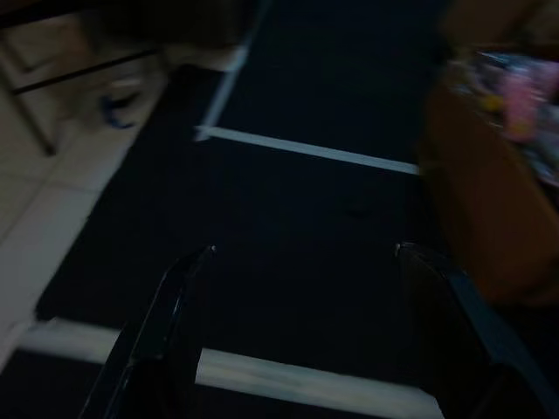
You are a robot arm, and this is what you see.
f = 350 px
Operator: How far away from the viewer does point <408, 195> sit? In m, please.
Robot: 0.913
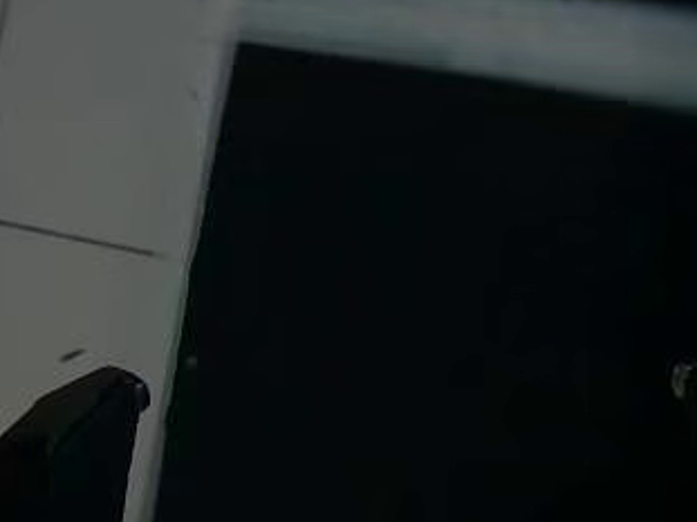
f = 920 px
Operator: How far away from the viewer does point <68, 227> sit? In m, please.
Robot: 0.545
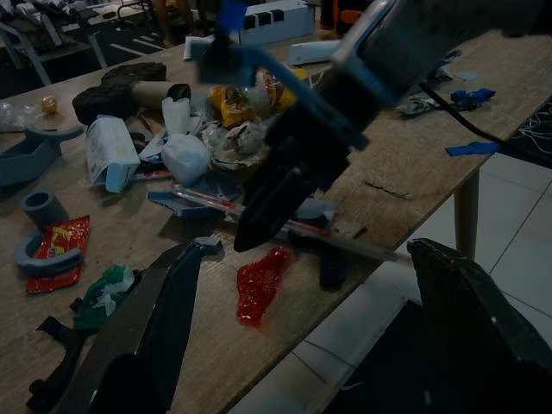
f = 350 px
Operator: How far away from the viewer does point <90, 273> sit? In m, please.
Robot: 0.283
